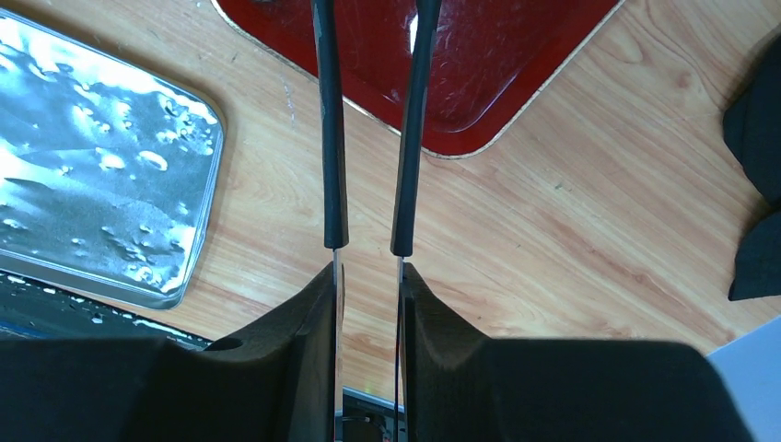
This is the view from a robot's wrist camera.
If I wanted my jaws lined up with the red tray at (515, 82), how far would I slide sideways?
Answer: right: 76 mm
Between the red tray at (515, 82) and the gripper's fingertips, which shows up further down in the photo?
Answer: the gripper's fingertips
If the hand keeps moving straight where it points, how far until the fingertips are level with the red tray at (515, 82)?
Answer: 117 mm
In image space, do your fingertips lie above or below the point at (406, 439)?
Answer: above
